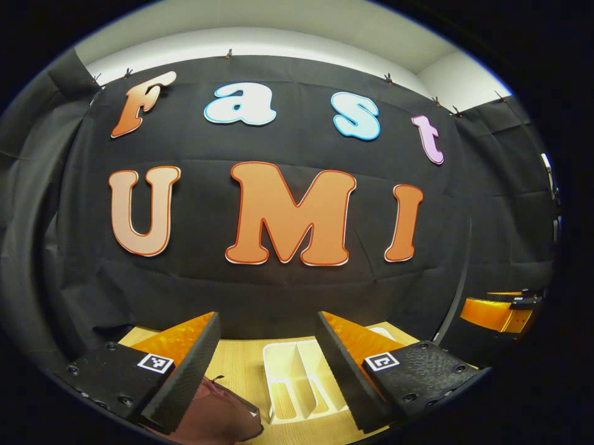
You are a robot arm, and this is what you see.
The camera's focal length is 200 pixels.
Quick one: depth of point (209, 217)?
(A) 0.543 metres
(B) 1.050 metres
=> (A)
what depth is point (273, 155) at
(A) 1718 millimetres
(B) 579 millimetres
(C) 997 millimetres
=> (B)
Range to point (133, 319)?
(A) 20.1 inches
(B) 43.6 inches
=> (A)
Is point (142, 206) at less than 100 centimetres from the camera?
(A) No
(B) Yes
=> (B)
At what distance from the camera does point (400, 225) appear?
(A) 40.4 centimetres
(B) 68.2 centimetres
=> (B)
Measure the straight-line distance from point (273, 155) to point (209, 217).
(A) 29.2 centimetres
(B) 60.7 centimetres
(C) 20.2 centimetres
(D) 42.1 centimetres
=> (A)
